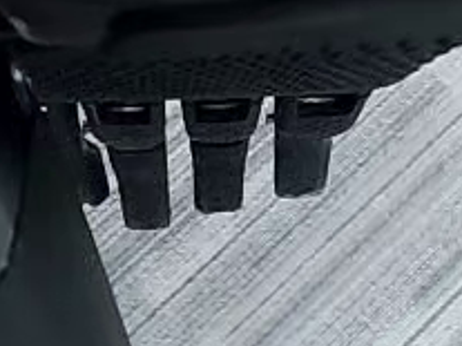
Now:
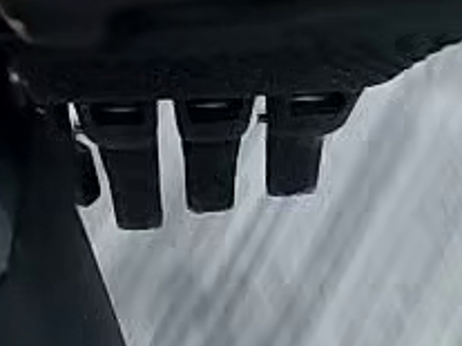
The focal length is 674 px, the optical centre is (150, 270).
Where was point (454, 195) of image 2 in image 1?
[374, 138]
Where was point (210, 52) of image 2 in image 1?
on the gripper
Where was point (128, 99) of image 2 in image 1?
on the gripper
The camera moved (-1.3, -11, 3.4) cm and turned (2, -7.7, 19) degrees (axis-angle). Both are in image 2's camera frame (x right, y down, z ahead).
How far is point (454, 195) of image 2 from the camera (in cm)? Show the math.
In image 1: (374, 138)
Lens distortion: small
Corrected for the turn = (374, 138) rotated by (-2, 7.7, -19) degrees = (421, 72)
Disparity in y = 72 − 195 = -123 px
Pixels from centre = 72 − 270 = -198 px
Depth = (focal length × move down − pixels from centre × move ahead) ÷ disparity = (674 × (-11) − (-198) × 3.4) ÷ (-123) = (-7414 − (-673.2)) ÷ (-123) = -6740.8 ÷ (-123) = 54.8 cm
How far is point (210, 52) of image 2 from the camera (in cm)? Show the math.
In image 1: it moves with the camera, so can't triangulate
Estimated depth ≈ 6.3 cm
